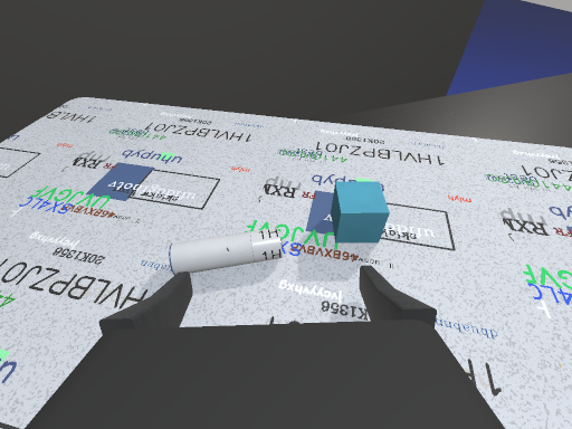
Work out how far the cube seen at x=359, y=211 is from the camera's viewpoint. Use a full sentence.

The depth at the cube seen at x=359, y=211 is 18.6cm.

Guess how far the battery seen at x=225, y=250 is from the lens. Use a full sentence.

From the viewpoint of this photo, the battery seen at x=225, y=250 is 18.1cm away.

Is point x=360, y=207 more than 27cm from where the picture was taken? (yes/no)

no

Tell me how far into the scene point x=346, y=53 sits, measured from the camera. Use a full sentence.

The depth at point x=346, y=53 is 65.2cm.

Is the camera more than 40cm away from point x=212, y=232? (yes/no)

no

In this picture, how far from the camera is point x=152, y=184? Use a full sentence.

The estimated depth of point x=152, y=184 from the camera is 25.4cm.

